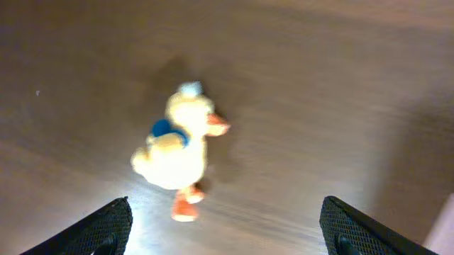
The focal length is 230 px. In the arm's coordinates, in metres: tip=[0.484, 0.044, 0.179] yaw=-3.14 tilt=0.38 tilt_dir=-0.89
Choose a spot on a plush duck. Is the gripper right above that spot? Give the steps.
Plush duck: pixel (169, 161)
Where the gripper would land: (265, 132)
Gap right in the image ≈ -0.086 m
Gap up in the image ≈ -0.021 m
Image right, in the arm's axes = (cos(yaw), sin(yaw)) = (cos(-3.14), sin(-3.14)) = (-1.000, -0.002)
Image up, in the arm's axes = (-sin(yaw), cos(yaw)) = (0.002, -1.000)
Move = gap right × image right + gap up × image up = -0.086 × (-1.000, -0.002) + (-0.021) × (0.002, -1.000) = (0.086, 0.021) m
New position = tip + move = (0.484, 0.044) + (0.086, 0.021) = (0.570, 0.065) m
Distance to move = √(0.086² + 0.021²) = 0.089 m
Lined up (within 0.02 m)? 0.089 ≥ 0.02, so no
